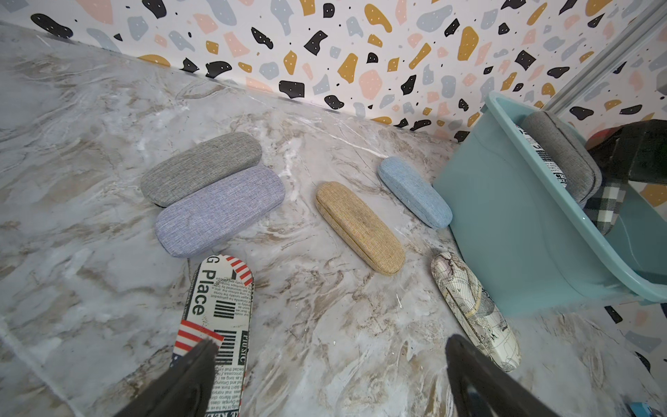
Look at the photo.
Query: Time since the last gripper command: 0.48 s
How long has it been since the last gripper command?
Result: It has been 0.48 s since the last gripper command.
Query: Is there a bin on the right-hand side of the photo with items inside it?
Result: Yes, a bin on the right has several items in it.
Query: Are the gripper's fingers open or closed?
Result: Open, with a wide gap
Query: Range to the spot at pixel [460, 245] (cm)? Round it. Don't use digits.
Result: forty-one centimetres
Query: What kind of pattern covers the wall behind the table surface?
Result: The wall has a terrazzo-like pattern of scattered black, mustard, pink and grey-blue patches on white.
